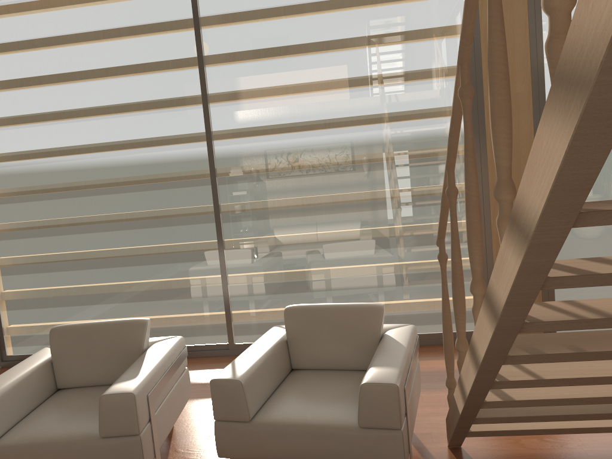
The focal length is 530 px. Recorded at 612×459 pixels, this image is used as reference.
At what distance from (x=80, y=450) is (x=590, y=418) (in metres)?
2.28

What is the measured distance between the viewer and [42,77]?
453 cm

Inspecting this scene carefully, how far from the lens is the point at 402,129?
13.8 feet

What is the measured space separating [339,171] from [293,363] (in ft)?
5.99

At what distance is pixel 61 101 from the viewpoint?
4.53m

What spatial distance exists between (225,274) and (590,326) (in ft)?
11.1

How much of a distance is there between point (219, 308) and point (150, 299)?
62 cm

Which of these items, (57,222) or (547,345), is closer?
(547,345)

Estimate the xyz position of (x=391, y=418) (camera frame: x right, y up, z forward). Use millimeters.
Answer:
(362, -796, 2237)

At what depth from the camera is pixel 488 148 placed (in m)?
4.16

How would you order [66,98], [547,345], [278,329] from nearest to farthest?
1. [547,345]
2. [278,329]
3. [66,98]

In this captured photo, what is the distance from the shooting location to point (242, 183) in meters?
4.41

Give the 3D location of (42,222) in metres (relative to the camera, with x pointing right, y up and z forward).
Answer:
(-2.33, 0.06, 4.67)

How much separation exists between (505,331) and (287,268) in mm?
3083

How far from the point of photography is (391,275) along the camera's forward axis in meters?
4.35

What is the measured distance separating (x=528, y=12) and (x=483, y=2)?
34cm

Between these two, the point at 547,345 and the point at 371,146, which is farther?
the point at 371,146

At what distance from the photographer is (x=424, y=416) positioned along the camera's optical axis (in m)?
3.14

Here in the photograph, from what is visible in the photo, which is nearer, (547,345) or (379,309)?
(547,345)

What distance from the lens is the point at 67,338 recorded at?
306 cm

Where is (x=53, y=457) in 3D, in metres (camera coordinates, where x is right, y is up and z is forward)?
(-1.16, -1.04, 2.43)

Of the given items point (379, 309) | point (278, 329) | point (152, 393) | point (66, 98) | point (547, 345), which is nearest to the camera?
point (547, 345)

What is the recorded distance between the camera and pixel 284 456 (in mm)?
2404
